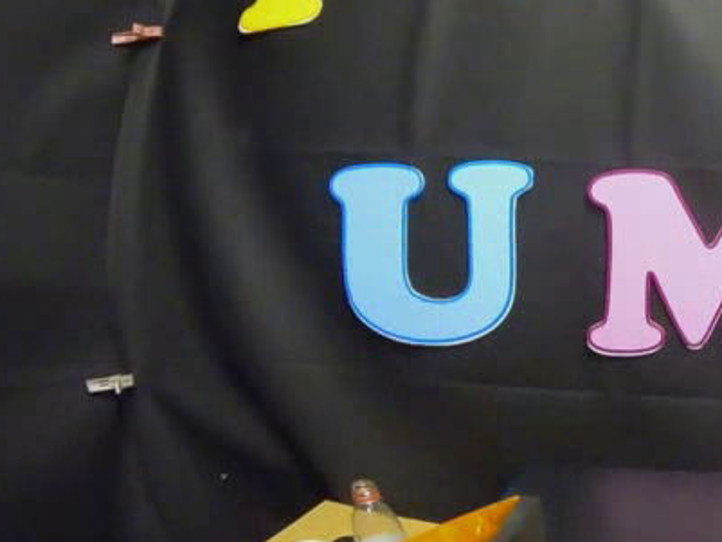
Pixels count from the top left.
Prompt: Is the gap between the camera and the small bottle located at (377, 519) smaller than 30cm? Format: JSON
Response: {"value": false}

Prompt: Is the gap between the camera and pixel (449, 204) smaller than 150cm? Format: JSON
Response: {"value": true}

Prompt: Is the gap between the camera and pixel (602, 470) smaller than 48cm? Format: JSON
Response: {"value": false}

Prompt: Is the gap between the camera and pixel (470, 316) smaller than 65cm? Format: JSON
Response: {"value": false}

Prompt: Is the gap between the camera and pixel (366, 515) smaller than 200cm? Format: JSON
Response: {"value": true}

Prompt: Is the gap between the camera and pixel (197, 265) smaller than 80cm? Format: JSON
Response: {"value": false}

